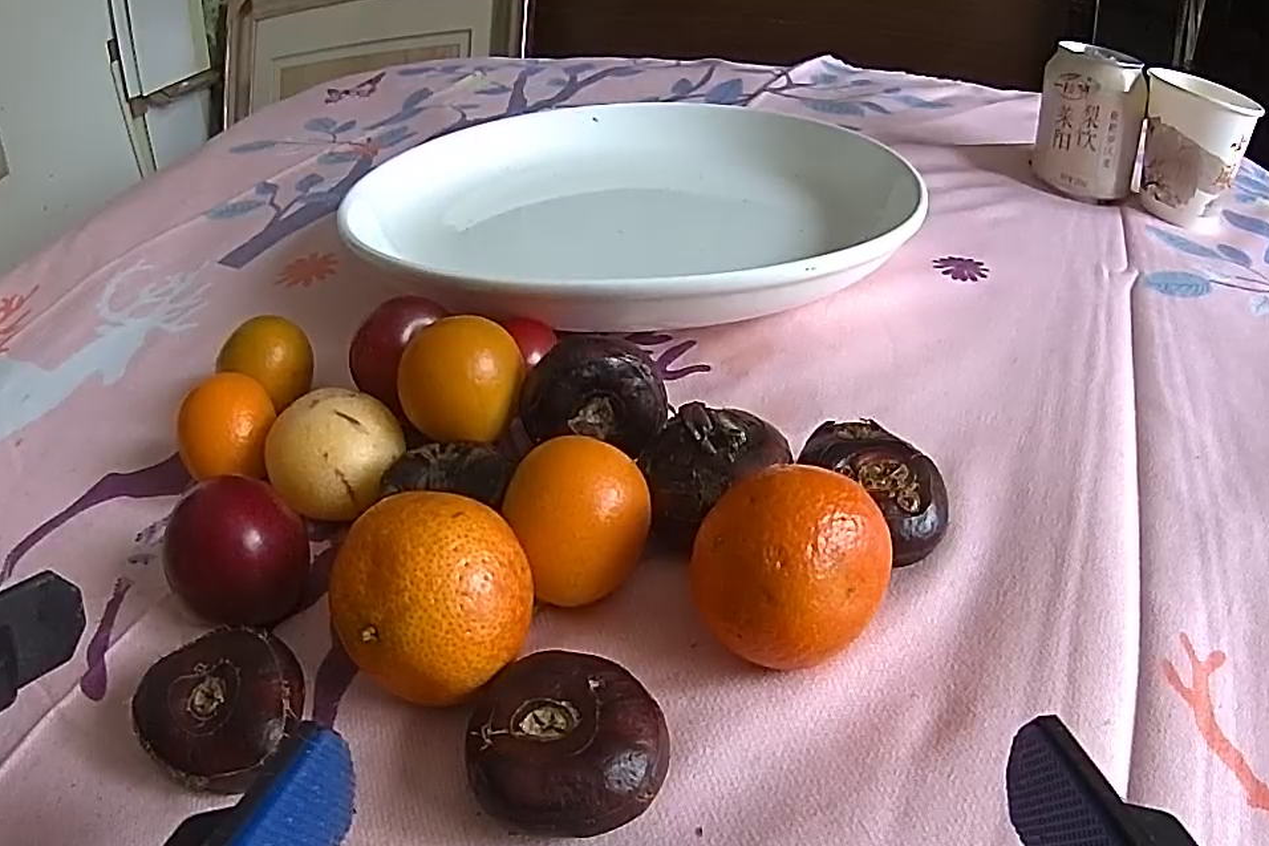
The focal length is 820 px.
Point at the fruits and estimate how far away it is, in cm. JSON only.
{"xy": [547, 497], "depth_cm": 18.9}
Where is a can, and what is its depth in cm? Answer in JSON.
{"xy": [1085, 121], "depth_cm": 39.3}
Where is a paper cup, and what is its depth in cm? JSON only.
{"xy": [1197, 145], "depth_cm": 36.1}
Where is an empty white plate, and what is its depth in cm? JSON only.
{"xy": [633, 214], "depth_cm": 36.7}
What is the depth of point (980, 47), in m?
1.008
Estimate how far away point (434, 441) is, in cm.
23.4
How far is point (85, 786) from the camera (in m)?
0.154
